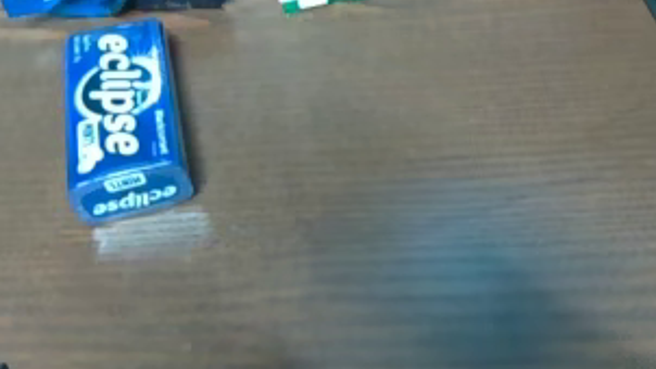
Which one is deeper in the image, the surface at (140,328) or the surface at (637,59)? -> My answer is the surface at (637,59).
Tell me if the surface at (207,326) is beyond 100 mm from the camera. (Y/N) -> Y.
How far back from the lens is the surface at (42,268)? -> The surface at (42,268) sits about 241 mm away.
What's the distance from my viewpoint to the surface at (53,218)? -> Somewhere near 252 mm.
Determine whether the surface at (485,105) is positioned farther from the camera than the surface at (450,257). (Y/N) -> Y.
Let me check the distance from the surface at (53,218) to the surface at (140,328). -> Roughly 57 mm.
